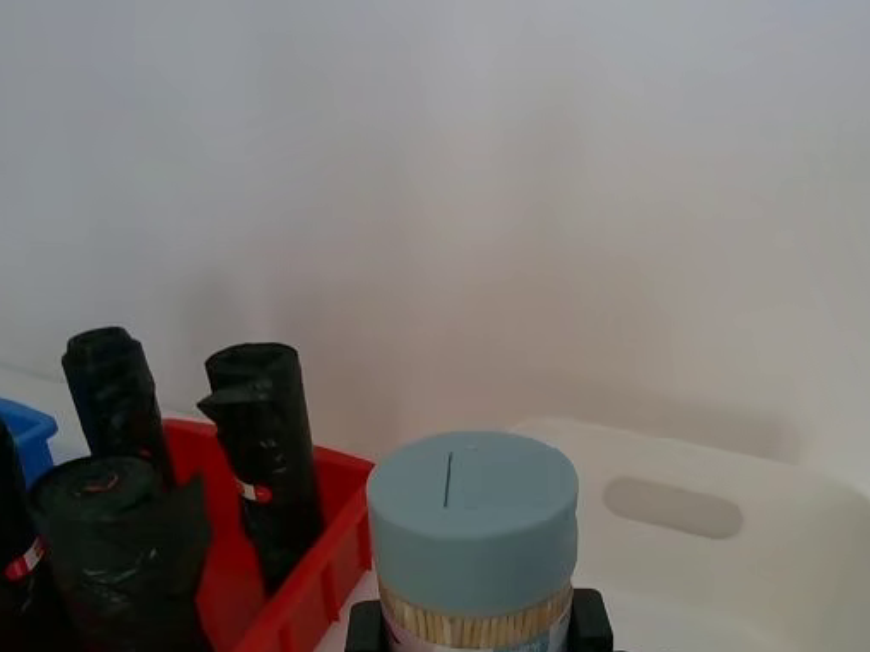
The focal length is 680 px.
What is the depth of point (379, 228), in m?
0.451
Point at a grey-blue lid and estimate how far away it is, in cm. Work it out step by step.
Pixel: (473, 522)
Endpoints: (370, 523), (576, 523)
Apparent size = 576 - 370 = 206 px
Physical size ≈ 4.2 cm
Distance from the camera = focal length × physical size / apparent size = 680 × 4.2 / 206 = 13.9 cm
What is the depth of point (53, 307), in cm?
59.9
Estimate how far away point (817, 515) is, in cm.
35.3
